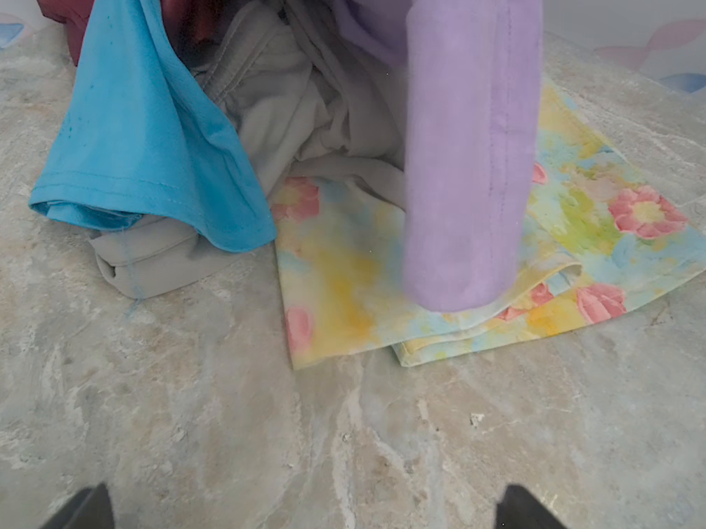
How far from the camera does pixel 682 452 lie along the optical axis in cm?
28.5

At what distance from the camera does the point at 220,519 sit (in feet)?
0.784

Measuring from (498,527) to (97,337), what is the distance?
26.0cm

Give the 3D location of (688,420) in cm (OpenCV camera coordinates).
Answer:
(18.8, 8.2, 29.5)

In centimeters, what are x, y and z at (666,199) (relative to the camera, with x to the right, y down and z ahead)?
(23.6, -4.8, 38.7)

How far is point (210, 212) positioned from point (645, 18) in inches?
19.47

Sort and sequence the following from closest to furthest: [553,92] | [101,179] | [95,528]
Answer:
[95,528] → [101,179] → [553,92]

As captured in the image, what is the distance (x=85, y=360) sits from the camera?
0.892 feet

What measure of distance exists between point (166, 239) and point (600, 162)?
0.343 metres

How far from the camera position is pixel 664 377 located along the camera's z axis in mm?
307

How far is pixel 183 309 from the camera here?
0.295 m

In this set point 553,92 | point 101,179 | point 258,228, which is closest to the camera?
point 101,179

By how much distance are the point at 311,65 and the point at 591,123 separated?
0.263 m

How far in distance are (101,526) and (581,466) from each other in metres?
0.258

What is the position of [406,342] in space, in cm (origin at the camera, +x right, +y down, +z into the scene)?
(3.0, 4.4, 29.6)

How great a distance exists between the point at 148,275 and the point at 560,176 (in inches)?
12.52

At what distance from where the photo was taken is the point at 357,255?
313mm

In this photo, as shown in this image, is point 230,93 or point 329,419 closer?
point 329,419

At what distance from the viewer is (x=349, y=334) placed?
29.3 centimetres

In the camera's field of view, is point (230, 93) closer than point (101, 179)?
No

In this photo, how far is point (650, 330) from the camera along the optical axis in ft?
1.060

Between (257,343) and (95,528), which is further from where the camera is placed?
(257,343)

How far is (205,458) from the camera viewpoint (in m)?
0.252
